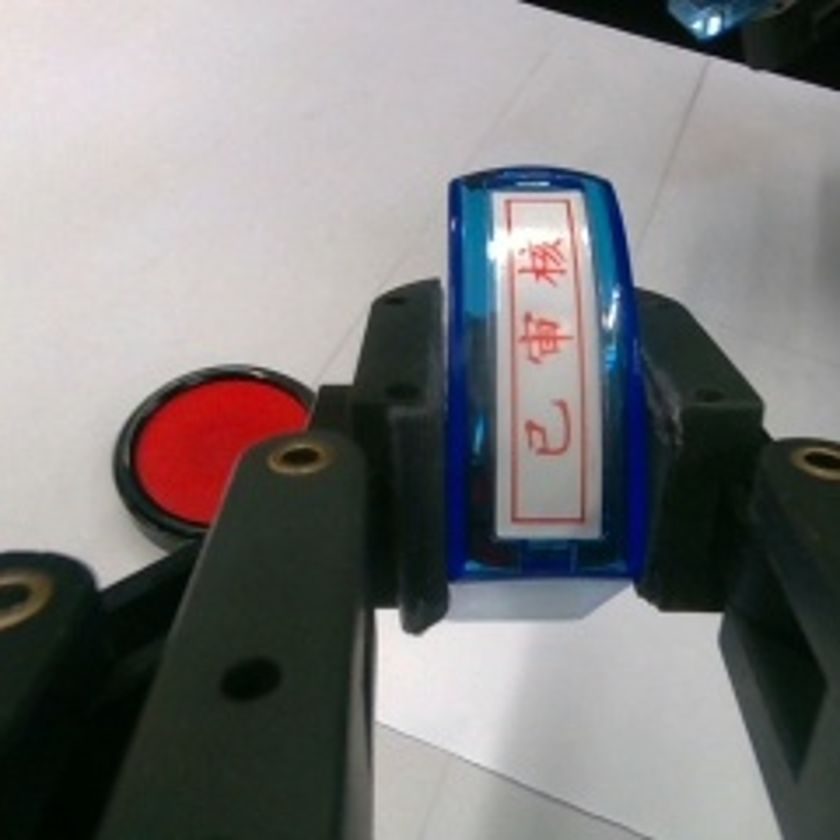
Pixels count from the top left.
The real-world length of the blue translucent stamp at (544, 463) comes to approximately 0.056 meters.
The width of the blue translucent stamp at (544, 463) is 0.024 meters.
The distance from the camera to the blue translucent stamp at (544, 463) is 0.095 meters.
